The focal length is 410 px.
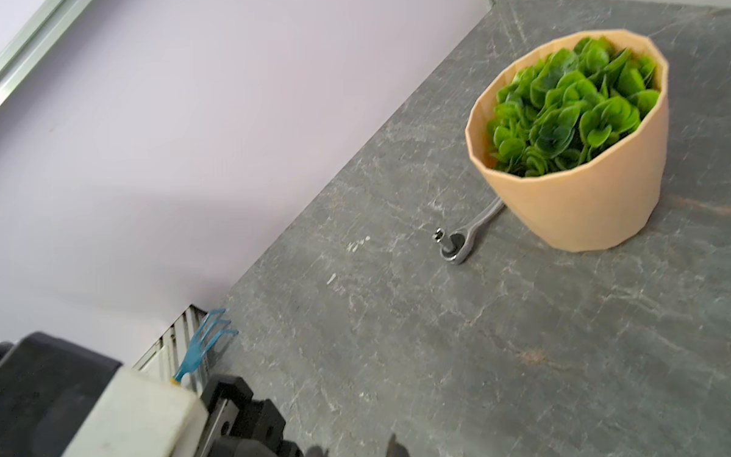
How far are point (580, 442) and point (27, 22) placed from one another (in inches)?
25.57

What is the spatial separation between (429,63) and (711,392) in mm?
565

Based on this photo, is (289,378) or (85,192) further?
(85,192)

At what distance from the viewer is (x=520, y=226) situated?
42.0 cm

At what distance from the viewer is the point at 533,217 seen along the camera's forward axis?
33.6 centimetres

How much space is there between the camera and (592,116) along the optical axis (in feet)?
0.965

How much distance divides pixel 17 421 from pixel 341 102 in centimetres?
61.3

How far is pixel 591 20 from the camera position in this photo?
1.696 ft

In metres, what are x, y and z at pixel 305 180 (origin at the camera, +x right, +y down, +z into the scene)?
(-0.101, -0.074, 0.681)

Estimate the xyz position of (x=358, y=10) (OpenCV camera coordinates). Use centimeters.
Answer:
(-1.1, -30.0, 61.1)

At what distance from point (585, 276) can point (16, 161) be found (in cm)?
66.1

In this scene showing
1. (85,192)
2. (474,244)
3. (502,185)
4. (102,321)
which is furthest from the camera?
(102,321)

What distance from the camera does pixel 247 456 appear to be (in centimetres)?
15.1

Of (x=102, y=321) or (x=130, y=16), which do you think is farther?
(x=102, y=321)

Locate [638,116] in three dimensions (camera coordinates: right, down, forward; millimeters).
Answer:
(181, -69, 281)

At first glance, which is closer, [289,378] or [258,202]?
[289,378]

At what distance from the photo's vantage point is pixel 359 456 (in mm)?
387

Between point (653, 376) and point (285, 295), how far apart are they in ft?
1.394

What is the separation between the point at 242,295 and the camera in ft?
2.099

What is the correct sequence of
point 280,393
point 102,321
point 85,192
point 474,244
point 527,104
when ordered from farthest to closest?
1. point 102,321
2. point 85,192
3. point 280,393
4. point 474,244
5. point 527,104

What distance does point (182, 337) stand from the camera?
67.2cm

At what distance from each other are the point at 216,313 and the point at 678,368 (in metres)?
0.574

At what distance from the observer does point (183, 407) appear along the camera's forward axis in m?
0.097
